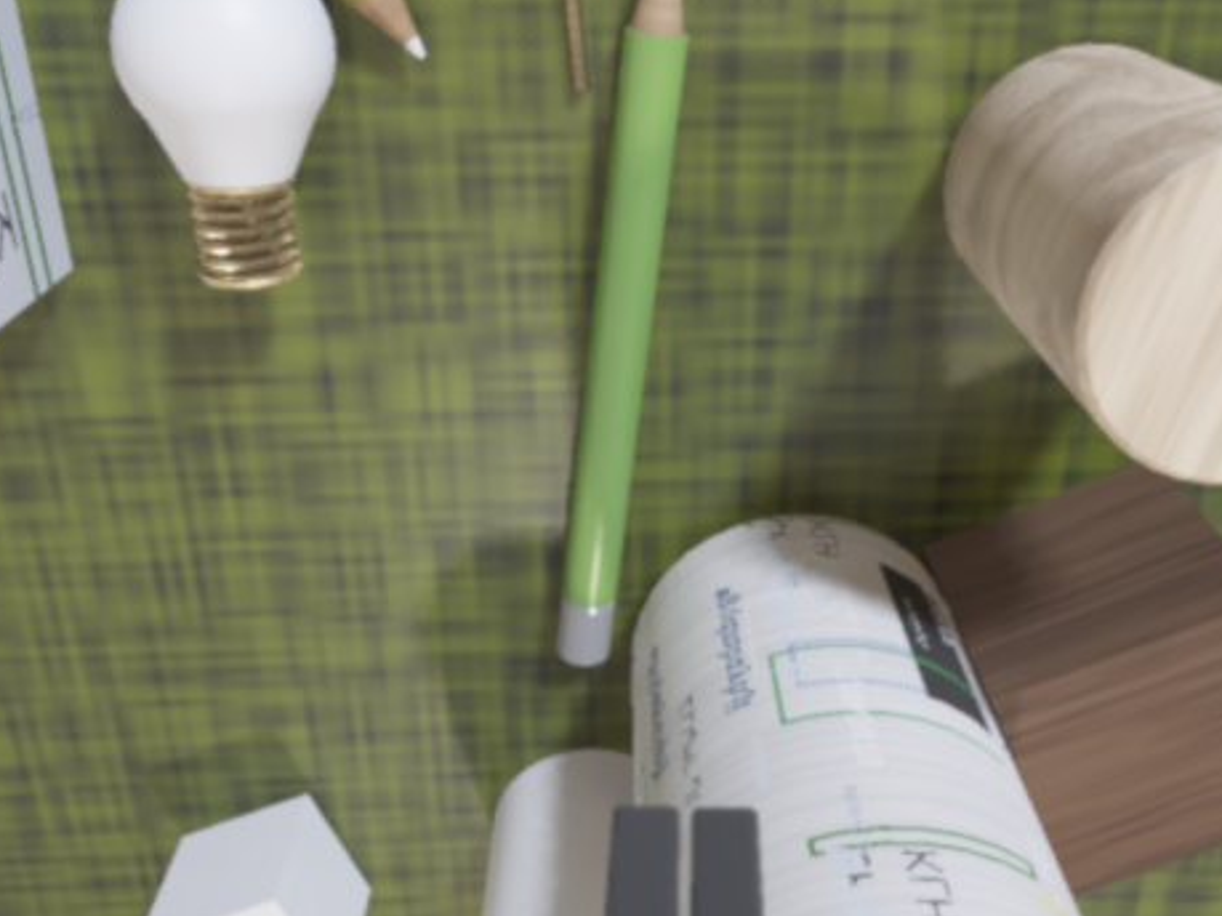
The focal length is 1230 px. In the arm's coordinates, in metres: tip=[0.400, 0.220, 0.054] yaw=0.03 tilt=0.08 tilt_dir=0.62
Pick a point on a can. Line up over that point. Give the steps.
Can: at (853, 776)
Where the gripper would land: (646, 351)
Error right in the picture ≈ 0.027 m
Error up in the picture ≈ -0.034 m
Picture right, in the arm's axes = (cos(yaw), sin(yaw)) = (cos(0.03), sin(0.03)) = (1.000, 0.030)
Picture up, in the arm's axes = (-sin(yaw), cos(yaw)) = (-0.030, 1.000)
Move = error right · picture right + error up · picture up = 0.027 · (1.000, 0.030) + (-0.034) · (-0.030, 1.000) = (0.028, -0.033) m
Target = tip + move = (0.400, 0.220) + (0.028, -0.033) = (0.428, 0.187) m
Distance to move = √(0.028² + (-0.033)²) = 0.043 m
Already lined up (within 0.02 m)? 0.043 ≥ 0.02, so no
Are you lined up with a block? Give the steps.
Block: at (1132, 675)
Where the gripper would land: (646, 351)
Error right in the picture ≈ 0.080 m
Error up in the picture ≈ -0.039 m
Picture right, in the arm's axes = (cos(yaw), sin(yaw)) = (cos(0.03), sin(0.03)) = (1.000, 0.030)
Picture up, in the arm's axes = (-sin(yaw), cos(yaw)) = (-0.030, 1.000)
Move = error right · picture right + error up · picture up = 0.080 · (1.000, 0.030) + (-0.039) · (-0.030, 1.000) = (0.081, -0.037) m
Target = tip + move = (0.400, 0.220) + (0.081, -0.037) = (0.481, 0.183) m
Distance to move = √(0.081² + (-0.037)²) = 0.089 m
Lined up (within 0.02 m)? 0.089 ≥ 0.02, so no
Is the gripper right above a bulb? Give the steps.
Bulb: at (227, 94)
Where the gripper would land: (646, 351)
Error right in the picture ≈ -0.061 m
Error up in the picture ≈ 0.055 m
Picture right, in the arm's axes = (cos(yaw), sin(yaw)) = (cos(0.03), sin(0.03)) = (1.000, 0.030)
Picture up, in the arm's axes = (-sin(yaw), cos(yaw)) = (-0.030, 1.000)
Move = error right · picture right + error up · picture up = -0.061 · (1.000, 0.030) + 0.055 · (-0.030, 1.000) = (-0.063, 0.053) m
Target = tip + move = (0.400, 0.220) + (-0.063, 0.053) = (0.337, 0.273) m
Distance to move = √((-0.063)² + 0.053²) = 0.082 m
Lined up (within 0.02 m)? 0.082 ≥ 0.02, so no
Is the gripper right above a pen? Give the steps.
Pen: at (624, 302)
Where the gripper would land: (646, 351)
Error right in the picture ≈ -0.005 m
Error up in the picture ≈ 0.014 m
Picture right, in the arm's axes = (cos(yaw), sin(yaw)) = (cos(0.03), sin(0.03)) = (1.000, 0.030)
Picture up, in the arm's axes = (-sin(yaw), cos(yaw)) = (-0.030, 1.000)
Move = error right · picture right + error up · picture up = -0.005 · (1.000, 0.030) + 0.014 · (-0.030, 1.000) = (-0.005, 0.014) m
Target = tip + move = (0.400, 0.220) + (-0.005, 0.014) = (0.395, 0.234) m
Distance to move = √((-0.005)² + 0.014²) = 0.015 m
Lined up (within 0.02 m)? 0.015 < 0.02, so yes
